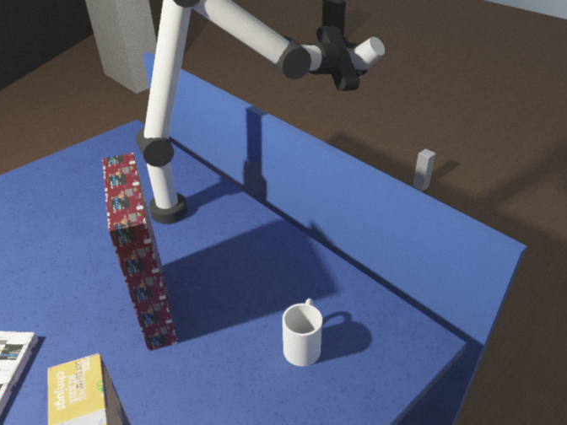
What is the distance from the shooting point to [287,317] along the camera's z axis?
0.876 meters

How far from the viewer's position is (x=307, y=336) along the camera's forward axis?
829 millimetres

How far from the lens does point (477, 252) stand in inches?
35.18

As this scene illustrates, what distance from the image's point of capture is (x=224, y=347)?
3.007 feet

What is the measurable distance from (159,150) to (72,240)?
309mm

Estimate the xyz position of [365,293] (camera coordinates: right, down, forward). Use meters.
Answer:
(0.166, 0.163, 1.011)

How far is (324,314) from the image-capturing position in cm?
97.1

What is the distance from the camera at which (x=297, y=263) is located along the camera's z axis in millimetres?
1078

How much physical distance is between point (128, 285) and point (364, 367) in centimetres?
42.9

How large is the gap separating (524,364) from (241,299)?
121.4 centimetres

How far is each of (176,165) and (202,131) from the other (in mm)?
139

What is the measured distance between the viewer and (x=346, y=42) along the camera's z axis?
116.3cm

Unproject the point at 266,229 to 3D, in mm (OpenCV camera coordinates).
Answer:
(-41, 40, 1163)

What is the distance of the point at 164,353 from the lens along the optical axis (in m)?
0.909

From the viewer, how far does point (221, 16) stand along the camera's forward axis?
94.7 cm

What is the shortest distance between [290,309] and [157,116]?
0.485 metres

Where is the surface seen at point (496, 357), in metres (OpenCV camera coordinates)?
(0.741, 0.506, 1.750)
